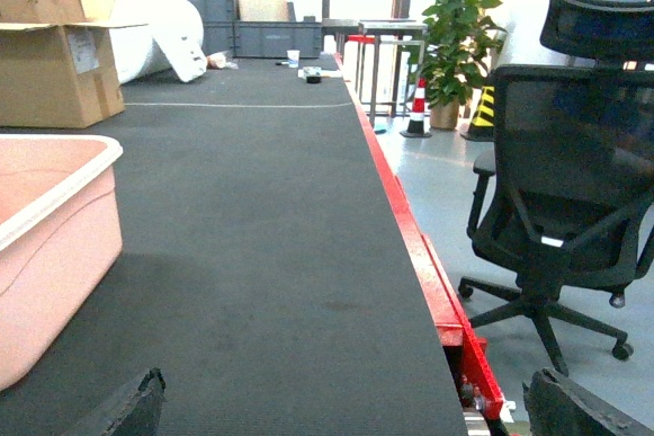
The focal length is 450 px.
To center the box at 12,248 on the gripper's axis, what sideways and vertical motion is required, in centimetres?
24 cm left and 8 cm down.
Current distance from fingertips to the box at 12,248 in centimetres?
~35 cm.
